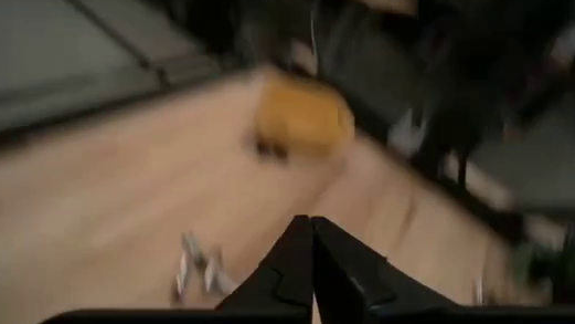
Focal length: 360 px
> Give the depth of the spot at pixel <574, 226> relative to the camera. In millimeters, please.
It's about 557 mm away.
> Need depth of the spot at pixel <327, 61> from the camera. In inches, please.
Maybe 120.0 in.
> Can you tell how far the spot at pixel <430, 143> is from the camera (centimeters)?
The camera is 66.2 cm from the spot at pixel <430, 143>.
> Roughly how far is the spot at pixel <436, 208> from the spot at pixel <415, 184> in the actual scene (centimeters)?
Approximately 5.7 cm.
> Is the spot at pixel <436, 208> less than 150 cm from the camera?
Yes.
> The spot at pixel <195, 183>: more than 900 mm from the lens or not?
No.
